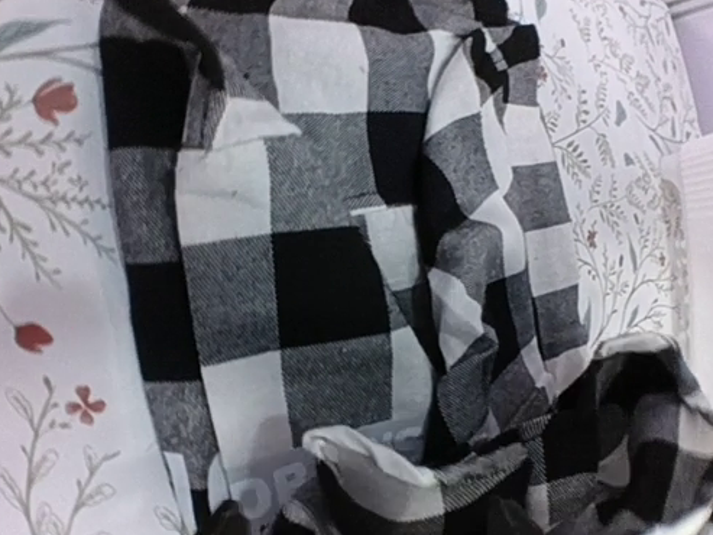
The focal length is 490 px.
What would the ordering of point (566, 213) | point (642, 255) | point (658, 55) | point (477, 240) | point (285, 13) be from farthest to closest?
1. point (658, 55)
2. point (642, 255)
3. point (566, 213)
4. point (477, 240)
5. point (285, 13)

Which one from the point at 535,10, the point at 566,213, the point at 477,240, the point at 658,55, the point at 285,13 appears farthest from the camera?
the point at 658,55

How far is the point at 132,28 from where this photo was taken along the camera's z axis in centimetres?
11.9

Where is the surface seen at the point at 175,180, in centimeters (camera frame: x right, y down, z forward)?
(-5.1, -2.5, 13.3)

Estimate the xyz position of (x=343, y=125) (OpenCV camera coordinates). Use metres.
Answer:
(-0.005, -0.055, 0.185)

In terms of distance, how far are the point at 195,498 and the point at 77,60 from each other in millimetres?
146

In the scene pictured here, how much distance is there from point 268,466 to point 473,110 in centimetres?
17.0

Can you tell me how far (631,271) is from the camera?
0.34m

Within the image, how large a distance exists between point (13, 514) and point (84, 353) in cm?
5.8

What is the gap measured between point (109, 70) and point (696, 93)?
2.279ft

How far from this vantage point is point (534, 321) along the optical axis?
9.65 inches

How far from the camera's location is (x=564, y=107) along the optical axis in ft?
0.97

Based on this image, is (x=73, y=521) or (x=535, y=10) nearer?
(x=73, y=521)

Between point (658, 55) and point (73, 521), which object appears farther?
point (658, 55)

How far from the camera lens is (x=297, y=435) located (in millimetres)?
152

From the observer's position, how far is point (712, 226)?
0.35 m

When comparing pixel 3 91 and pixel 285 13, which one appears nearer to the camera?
pixel 3 91

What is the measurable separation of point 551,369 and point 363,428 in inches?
5.11

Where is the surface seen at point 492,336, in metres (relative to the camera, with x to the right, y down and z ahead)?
(0.051, 0.026, 0.179)

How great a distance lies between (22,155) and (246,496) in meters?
0.13

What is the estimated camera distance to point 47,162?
13.0 centimetres

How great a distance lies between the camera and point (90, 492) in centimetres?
12.9

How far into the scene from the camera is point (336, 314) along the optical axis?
0.512 ft
